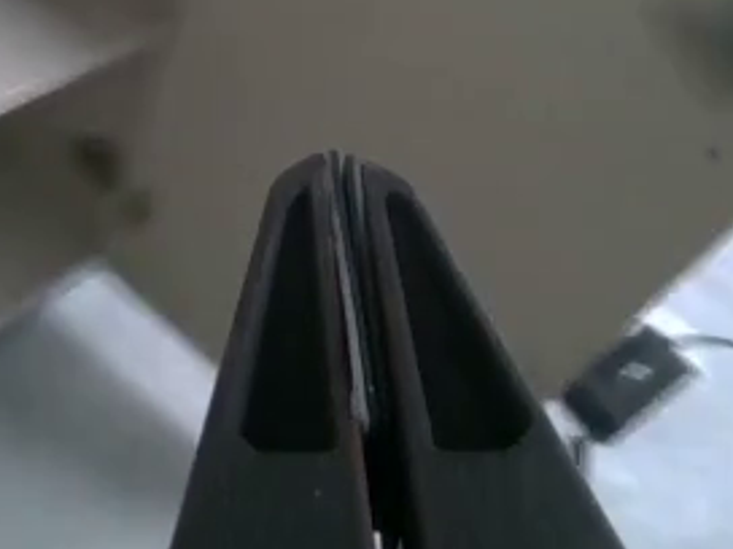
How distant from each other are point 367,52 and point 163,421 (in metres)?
0.497

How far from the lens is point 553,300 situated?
0.610 meters

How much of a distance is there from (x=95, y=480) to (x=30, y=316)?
198mm

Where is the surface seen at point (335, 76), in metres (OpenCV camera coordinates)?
(-0.023, -0.142, 0.619)

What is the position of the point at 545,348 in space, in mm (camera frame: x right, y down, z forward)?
(124, 51, 634)

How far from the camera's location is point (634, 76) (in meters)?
0.511

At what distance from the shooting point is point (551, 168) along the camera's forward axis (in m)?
0.567

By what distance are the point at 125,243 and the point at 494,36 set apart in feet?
1.455

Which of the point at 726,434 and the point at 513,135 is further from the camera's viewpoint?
the point at 726,434

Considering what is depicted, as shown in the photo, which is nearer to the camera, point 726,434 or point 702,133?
point 702,133

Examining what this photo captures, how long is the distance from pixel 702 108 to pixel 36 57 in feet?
1.405

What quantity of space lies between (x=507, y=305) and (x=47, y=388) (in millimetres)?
507

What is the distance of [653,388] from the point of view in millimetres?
1372

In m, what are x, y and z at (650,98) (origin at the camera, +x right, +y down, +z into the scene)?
(0.161, -0.101, 0.511)

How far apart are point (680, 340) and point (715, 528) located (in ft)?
1.064

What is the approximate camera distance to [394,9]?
0.567 m

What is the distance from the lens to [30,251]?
0.840m

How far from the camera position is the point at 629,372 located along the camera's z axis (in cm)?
136.7

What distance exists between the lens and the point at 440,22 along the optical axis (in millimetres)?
561

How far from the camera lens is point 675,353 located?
4.745 ft
